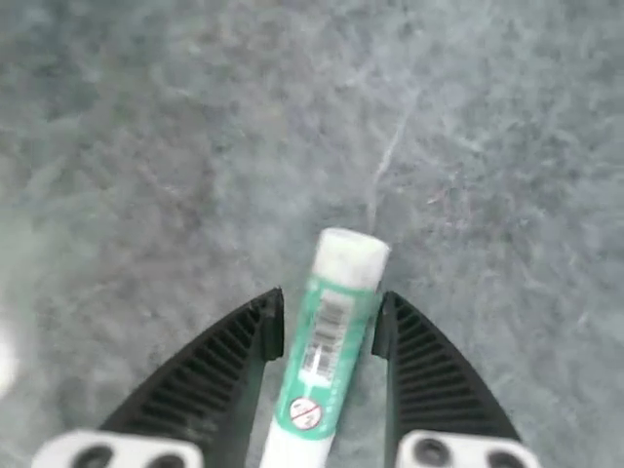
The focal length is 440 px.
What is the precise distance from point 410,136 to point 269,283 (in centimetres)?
6.4

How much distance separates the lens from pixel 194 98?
13.8 centimetres

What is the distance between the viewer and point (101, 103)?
0.458ft

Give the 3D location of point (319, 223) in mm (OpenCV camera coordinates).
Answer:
(-1, -3, 140)

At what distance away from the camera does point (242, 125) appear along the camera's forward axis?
0.138 meters

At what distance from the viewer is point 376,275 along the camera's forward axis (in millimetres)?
129

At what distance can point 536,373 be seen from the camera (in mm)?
141

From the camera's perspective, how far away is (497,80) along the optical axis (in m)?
0.131

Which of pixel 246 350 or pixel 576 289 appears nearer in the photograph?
pixel 246 350

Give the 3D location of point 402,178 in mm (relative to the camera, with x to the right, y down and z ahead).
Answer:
(25, -17, 136)

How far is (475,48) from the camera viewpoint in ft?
0.427

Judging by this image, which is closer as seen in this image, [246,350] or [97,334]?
[246,350]

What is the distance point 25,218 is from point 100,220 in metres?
0.026

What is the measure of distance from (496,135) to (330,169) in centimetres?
5.1

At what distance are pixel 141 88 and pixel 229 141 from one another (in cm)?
3.2

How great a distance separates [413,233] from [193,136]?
0.076 m

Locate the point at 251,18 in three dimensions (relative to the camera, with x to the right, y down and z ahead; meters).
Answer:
(-0.021, -0.065, 0.134)

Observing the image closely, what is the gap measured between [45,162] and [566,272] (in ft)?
0.555

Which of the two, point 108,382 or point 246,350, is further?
point 108,382

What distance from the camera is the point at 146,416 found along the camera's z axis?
8.2 centimetres

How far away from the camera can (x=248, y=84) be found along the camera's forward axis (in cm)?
13.6
